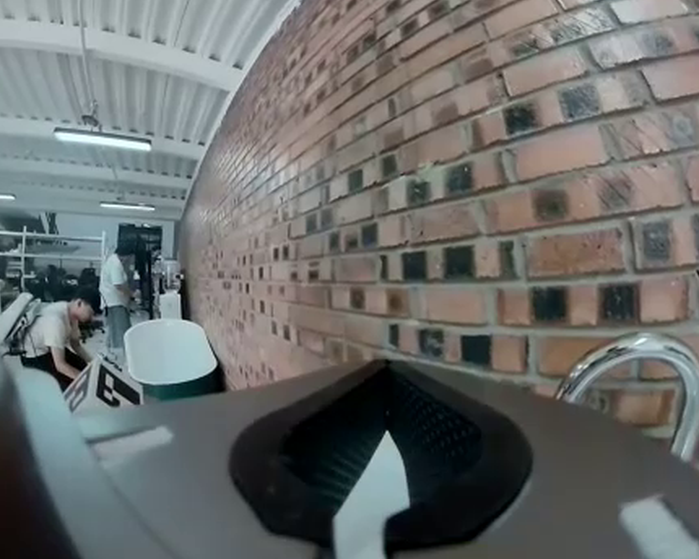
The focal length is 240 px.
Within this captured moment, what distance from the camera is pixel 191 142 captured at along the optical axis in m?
3.014

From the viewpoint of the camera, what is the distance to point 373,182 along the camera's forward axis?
43.8 centimetres

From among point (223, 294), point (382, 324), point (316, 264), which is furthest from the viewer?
point (223, 294)

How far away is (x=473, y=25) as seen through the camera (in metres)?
0.239

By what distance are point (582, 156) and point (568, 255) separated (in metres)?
0.118

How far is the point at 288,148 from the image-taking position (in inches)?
28.41

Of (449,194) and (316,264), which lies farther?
(316,264)

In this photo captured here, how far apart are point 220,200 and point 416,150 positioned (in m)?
1.572

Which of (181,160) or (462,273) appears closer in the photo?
(462,273)

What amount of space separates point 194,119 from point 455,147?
359.3 cm

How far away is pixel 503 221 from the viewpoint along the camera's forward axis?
0.266 metres

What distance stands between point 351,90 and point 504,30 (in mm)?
361

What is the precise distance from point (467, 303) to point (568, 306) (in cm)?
13.1

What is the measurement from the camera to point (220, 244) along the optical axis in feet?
4.926

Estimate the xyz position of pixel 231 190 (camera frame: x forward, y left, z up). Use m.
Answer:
(1.296, 0.683, 0.484)

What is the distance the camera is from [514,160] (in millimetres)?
243

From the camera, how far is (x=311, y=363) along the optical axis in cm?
65.8

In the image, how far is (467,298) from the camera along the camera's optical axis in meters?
0.316

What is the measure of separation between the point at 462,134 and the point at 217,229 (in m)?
1.686

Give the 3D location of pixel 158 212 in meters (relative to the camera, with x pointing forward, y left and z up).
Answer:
(4.008, 3.632, 1.138)

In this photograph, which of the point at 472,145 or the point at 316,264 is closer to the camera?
the point at 472,145

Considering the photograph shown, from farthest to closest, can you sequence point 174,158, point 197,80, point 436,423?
point 174,158, point 197,80, point 436,423

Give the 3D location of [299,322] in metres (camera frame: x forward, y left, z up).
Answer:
(0.690, 0.138, -0.120)
